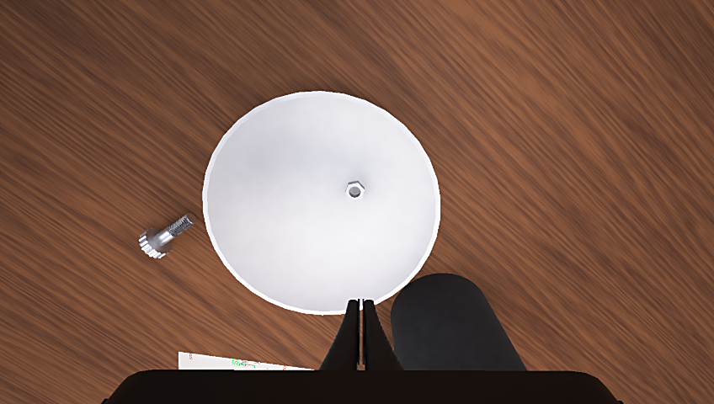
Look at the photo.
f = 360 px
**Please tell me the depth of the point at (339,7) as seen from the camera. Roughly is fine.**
Close to 23 centimeters.

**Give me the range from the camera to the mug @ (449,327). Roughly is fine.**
23 centimeters or so.

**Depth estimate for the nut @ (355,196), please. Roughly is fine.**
I'd say 27 centimeters.

